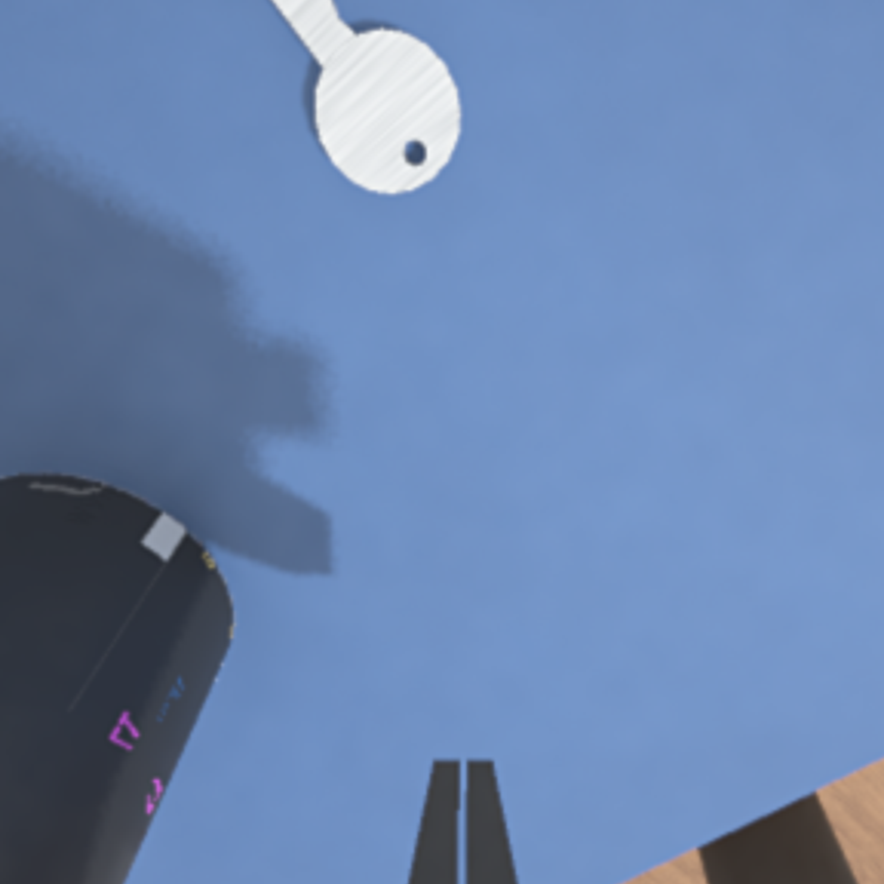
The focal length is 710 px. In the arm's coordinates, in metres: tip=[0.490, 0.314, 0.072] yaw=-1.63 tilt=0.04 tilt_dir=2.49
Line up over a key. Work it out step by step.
Key: pixel (360, 72)
Where the gripper would land: (468, 608)
Offset right in the picture ≈ -0.017 m
Offset up in the picture ≈ 0.108 m
Picture right, in the arm's axes = (cos(yaw), sin(yaw)) = (cos(-1.63), sin(-1.63)) = (-0.059, -0.998)
Picture up, in the arm's axes = (-sin(yaw), cos(yaw)) = (0.998, -0.059)
Move = offset right × picture right + offset up × picture up = -0.017 × (-0.059, -0.998) + 0.108 × (0.998, -0.059) = (0.109, 0.011) m
Goal = tip + move = (0.490, 0.314) + (0.109, 0.011) = (0.599, 0.325) m
Length of the move = √(0.109² + 0.011²) = 0.110 m
Already lined up (within 0.02 m)? 0.110 ≥ 0.02, so no
